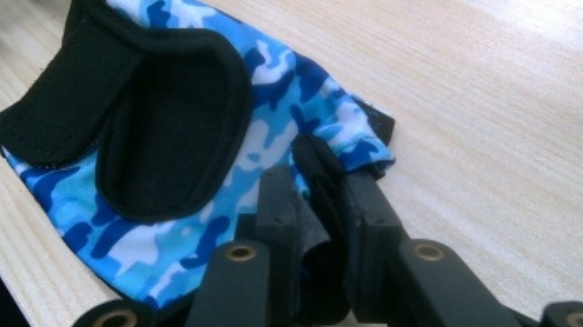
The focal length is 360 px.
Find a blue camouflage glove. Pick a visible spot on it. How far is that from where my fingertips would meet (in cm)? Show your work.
Where the fingertips would meet: pixel (307, 191), depth: about 11.2 cm
Blue camouflage glove: pixel (176, 127), depth: about 8.9 cm
Forward = object depth - fingertip depth = 8.9 - 11.2 = -2.3 cm
Right of the fingertips: about -3.4 cm
Down from the fingertips: about -1.7 cm
Total distance = sqrt(forward^2 + right^2 + down^2) = sqrt((-2.3)^2 + (-3.4)^2 + (-1.7)^2) = 4.4 cm
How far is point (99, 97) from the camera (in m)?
0.087
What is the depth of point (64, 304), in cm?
11.4
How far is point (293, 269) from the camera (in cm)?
7.0
